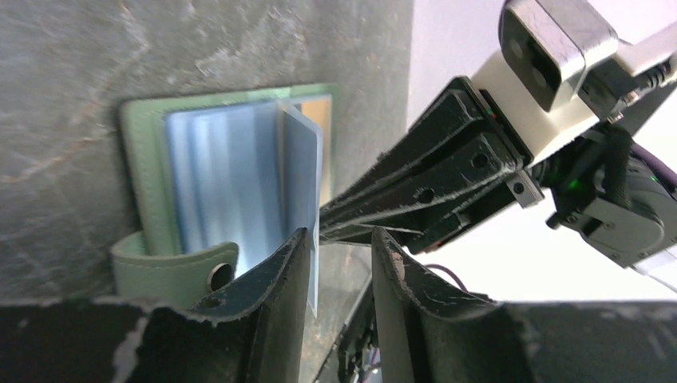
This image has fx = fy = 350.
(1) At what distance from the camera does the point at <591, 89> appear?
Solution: 5.5 in from the camera.
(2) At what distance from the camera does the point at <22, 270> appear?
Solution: 3.2 in from the camera.
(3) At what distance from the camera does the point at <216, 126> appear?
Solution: 5.3 in from the camera.
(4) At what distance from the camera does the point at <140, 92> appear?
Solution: 4.2 in from the camera.
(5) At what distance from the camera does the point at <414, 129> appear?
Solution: 7.5 in from the camera.
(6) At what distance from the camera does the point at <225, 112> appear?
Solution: 5.5 in from the camera.
